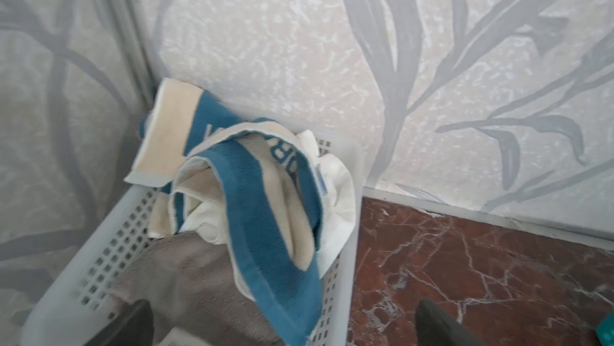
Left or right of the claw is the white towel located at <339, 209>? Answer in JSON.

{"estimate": "right"}

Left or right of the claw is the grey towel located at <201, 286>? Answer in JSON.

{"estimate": "left"}

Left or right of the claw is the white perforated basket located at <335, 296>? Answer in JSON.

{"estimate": "right"}

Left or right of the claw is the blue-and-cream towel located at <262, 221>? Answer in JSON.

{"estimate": "left"}

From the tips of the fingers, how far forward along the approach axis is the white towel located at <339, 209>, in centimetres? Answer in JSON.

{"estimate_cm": 18.9}

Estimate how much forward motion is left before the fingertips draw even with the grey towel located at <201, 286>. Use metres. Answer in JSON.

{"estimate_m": 0.145}

